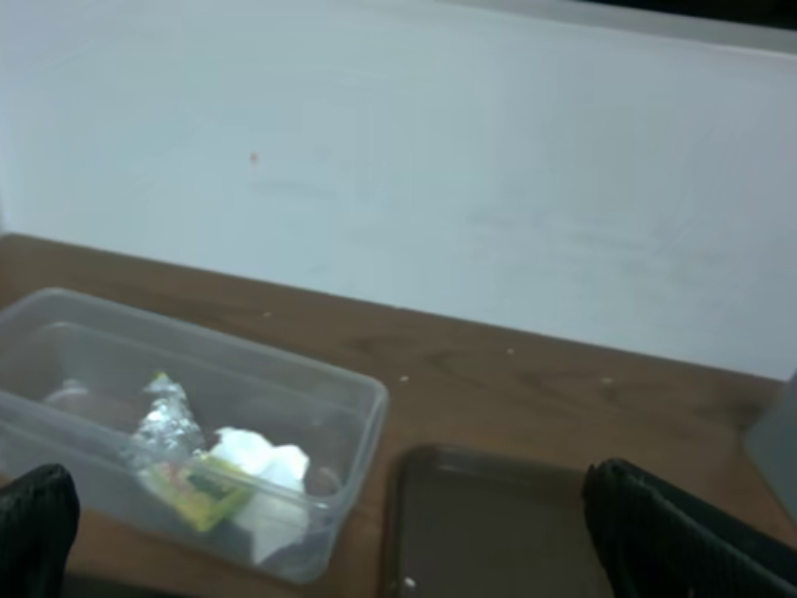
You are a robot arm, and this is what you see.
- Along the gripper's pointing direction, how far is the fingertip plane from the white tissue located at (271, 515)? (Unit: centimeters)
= 17.2
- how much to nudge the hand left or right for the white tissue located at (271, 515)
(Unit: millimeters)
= left by 38
